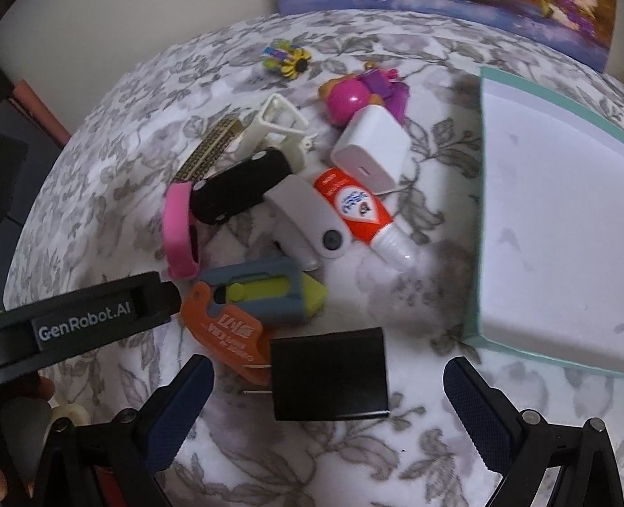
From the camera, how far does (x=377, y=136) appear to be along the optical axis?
0.483 ft

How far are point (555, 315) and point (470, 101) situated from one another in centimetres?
18.8

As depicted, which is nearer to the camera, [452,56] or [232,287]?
[232,287]

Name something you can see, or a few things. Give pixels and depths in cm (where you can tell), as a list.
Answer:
- teal-rimmed tray (573,236)
- black block (329,372): 10.8 cm
- desk (321,476): 11.3 cm

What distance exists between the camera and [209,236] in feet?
0.619

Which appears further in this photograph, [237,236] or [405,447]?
[237,236]

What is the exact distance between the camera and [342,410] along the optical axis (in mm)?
101

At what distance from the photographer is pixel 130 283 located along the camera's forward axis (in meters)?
0.111

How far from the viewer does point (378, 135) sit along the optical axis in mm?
147

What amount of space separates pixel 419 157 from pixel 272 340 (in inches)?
6.01

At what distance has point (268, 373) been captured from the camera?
130mm

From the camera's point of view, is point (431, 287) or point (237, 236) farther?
point (237, 236)

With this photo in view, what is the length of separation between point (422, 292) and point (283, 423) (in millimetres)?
105

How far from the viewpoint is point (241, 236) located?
0.182 meters

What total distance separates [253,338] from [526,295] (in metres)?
0.154

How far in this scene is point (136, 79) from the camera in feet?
1.381

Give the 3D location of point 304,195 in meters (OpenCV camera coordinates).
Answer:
(-0.004, -0.028, 0.129)

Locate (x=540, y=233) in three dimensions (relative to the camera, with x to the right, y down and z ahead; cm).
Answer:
(14.4, -1.6, 13.2)
